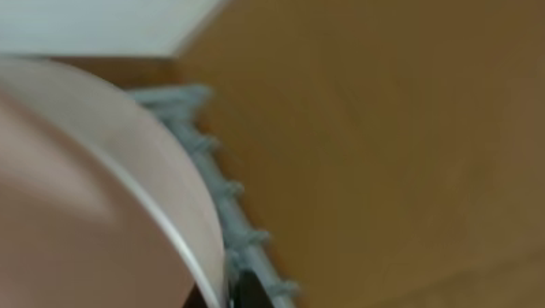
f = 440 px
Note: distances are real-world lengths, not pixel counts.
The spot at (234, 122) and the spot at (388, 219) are 215 mm apart.
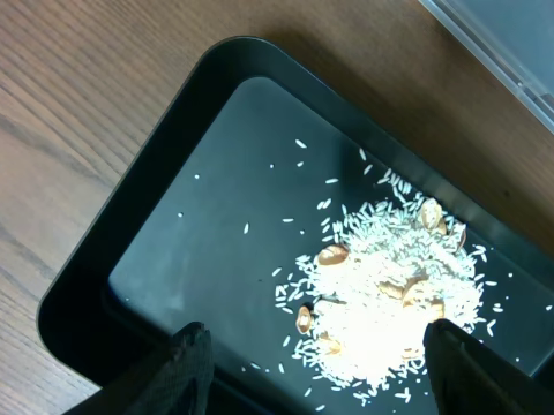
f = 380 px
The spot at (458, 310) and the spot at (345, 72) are 153 mm apart.
